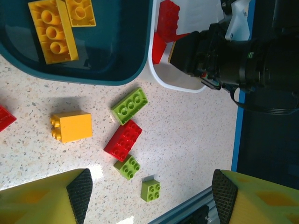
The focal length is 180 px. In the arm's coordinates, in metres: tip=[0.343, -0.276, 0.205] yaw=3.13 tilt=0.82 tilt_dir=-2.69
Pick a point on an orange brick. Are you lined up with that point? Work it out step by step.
Orange brick: pixel (72, 126)
Going straight down, the gripper lands at: (55, 126)
Offset right in the picture ≈ 0.017 m
Offset up in the picture ≈ -0.001 m
Picture right, in the arm's axes = (cos(yaw), sin(yaw)) = (cos(3.13), sin(3.13)) = (-1.000, 0.012)
Picture up, in the arm's axes = (-sin(yaw), cos(yaw)) = (-0.012, -1.000)
Move = offset right * picture right + offset up * picture up = 0.017 * (-1.000, 0.012) + (-0.001) * (-0.012, -1.000) = (-0.017, 0.001) m
Target = tip + move = (0.343, -0.276) + (-0.017, 0.001) = (0.326, -0.275) m
Length of the move = sqrt((-0.017)^2 + 0.001^2) = 0.017 m
Lined up (within 0.02 m)? 0.017 < 0.02, so yes
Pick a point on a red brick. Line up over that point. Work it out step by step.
Red brick: pixel (122, 139)
Going straight down, the gripper lands at: (55, 126)
Offset right in the picture ≈ 0.097 m
Offset up in the picture ≈ -0.037 m
Picture right, in the arm's axes = (cos(yaw), sin(yaw)) = (cos(3.13), sin(3.13)) = (-1.000, 0.012)
Picture up, in the arm's axes = (-sin(yaw), cos(yaw)) = (-0.012, -1.000)
Move = offset right * picture right + offset up * picture up = 0.097 * (-1.000, 0.012) + (-0.037) * (-0.012, -1.000) = (-0.097, 0.038) m
Target = tip + move = (0.343, -0.276) + (-0.097, 0.038) = (0.246, -0.238) m
Length of the move = sqrt((-0.097)^2 + 0.038^2) = 0.104 m
Lined up before moving (within 0.02 m)? 0.104 >= 0.02, so no
